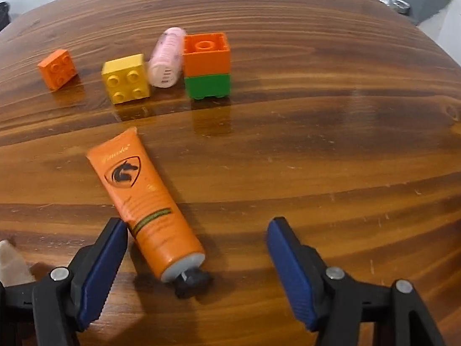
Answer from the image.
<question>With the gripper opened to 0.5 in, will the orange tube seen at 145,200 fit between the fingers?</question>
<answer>Nope.</answer>
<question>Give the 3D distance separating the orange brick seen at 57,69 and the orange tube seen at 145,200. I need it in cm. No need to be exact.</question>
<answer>That's roughly 19 cm.</answer>
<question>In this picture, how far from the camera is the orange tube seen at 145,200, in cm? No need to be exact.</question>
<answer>Roughly 12 cm.</answer>
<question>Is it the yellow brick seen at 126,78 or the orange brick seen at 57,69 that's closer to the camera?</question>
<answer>The closer one is the yellow brick.</answer>
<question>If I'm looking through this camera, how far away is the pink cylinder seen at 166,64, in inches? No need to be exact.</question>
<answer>Estimated at 7 in.</answer>
